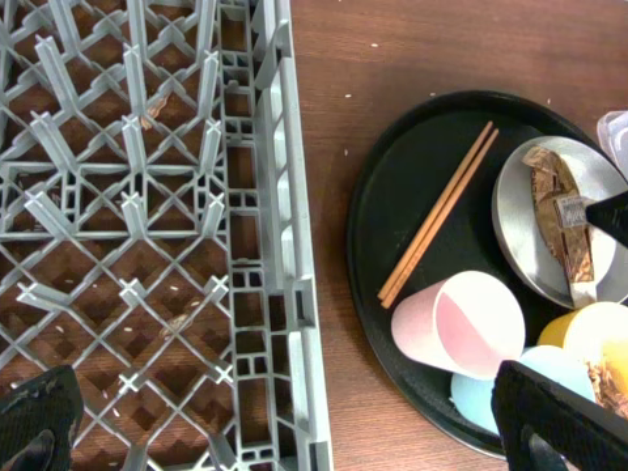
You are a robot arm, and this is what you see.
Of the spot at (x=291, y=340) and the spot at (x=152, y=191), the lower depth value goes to the spot at (x=291, y=340).
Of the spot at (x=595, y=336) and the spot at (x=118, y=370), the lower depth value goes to the spot at (x=118, y=370).
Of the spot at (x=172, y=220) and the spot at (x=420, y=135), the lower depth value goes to the spot at (x=172, y=220).
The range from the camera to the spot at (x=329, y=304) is 37 centimeters.
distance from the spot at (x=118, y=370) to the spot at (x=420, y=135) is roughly 35 centimeters
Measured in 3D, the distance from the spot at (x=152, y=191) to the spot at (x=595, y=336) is 43 centimeters.
